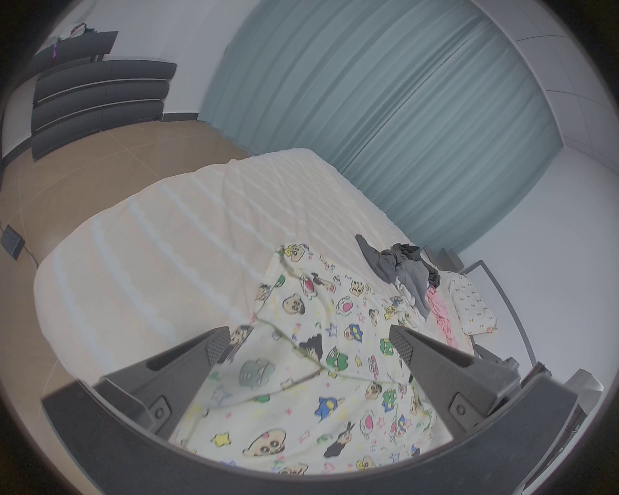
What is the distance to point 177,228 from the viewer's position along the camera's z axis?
9.23 inches

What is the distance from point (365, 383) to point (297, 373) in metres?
0.15

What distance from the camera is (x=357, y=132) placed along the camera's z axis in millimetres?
1230

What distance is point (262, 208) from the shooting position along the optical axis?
0.40 metres

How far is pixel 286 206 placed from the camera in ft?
1.56

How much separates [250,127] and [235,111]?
0.26 m

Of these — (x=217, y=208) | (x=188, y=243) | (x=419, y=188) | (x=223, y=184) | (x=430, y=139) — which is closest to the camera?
(x=188, y=243)

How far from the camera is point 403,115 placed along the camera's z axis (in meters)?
1.04

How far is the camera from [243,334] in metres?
0.20

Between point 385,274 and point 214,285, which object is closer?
point 214,285

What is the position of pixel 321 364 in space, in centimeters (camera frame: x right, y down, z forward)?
(2.0, 18.4, 22.9)

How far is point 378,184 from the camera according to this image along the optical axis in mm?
1444

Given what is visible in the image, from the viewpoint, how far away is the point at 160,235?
207 millimetres

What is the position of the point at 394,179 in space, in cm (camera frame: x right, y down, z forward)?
(79.3, -62.6, 137.5)

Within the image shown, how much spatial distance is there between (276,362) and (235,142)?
6.483 ft

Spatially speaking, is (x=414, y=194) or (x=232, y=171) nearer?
(x=232, y=171)

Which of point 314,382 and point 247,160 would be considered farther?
point 247,160

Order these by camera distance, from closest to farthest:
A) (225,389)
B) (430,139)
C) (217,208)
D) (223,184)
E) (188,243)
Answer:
(225,389), (188,243), (217,208), (223,184), (430,139)

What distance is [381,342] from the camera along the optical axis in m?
0.35

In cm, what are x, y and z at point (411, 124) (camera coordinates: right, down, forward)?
(86.2, -103.0, 106.5)

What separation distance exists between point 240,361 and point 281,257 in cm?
20.4

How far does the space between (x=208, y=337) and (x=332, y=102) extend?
167.8 centimetres

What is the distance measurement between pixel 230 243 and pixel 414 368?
0.30 m
